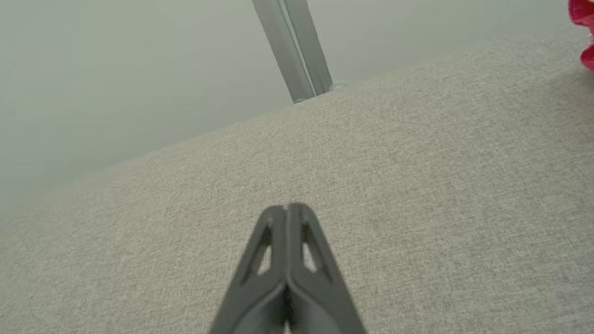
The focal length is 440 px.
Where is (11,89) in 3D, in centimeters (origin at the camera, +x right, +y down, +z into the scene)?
(-49.0, -13.3, 71.7)

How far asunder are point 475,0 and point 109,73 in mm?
575

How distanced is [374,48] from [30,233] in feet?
1.760

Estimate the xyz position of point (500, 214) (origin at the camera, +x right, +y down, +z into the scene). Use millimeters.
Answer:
(101, 24, 222)

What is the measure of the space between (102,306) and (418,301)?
0.621 ft

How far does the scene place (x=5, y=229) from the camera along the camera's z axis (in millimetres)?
422

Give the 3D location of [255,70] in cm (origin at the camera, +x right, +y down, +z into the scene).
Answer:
(-6.9, -15.6, 70.9)

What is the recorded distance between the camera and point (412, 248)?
22.1cm

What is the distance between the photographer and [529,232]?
0.208m

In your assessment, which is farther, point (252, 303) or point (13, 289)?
point (13, 289)

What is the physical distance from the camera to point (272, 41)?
0.683 m

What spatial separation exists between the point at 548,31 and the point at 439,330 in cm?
30.6

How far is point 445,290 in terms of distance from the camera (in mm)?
198

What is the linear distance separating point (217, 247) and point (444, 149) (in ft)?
0.504

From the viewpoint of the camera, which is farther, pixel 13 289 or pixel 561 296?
pixel 13 289

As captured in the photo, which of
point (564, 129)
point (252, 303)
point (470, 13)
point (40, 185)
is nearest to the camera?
point (252, 303)

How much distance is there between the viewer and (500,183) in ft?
0.783

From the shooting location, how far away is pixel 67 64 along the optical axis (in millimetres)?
695

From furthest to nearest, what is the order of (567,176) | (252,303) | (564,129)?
1. (564,129)
2. (567,176)
3. (252,303)

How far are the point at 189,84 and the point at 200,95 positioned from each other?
1.01 inches

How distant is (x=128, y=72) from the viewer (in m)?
0.703

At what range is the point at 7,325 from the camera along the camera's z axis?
0.922ft

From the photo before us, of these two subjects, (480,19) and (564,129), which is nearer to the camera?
(564,129)
